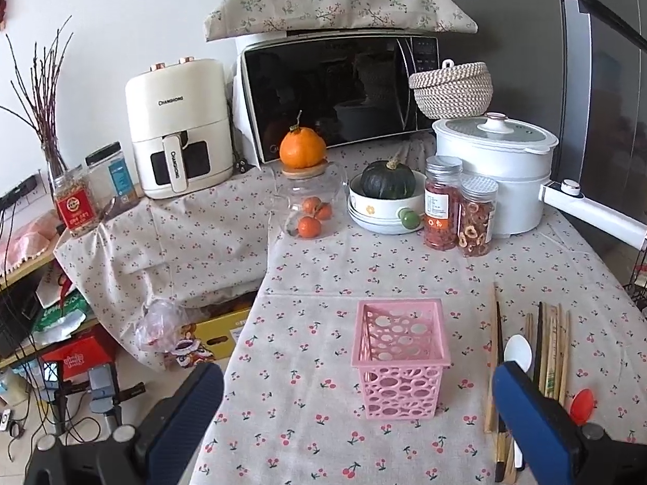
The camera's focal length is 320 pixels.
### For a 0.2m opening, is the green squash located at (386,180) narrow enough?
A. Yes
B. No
A

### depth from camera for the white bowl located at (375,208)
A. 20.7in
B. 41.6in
A

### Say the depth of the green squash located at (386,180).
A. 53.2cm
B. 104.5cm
A

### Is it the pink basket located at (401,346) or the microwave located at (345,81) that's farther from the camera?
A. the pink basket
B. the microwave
B

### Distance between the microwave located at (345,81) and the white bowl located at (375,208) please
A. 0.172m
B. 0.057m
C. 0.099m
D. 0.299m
D

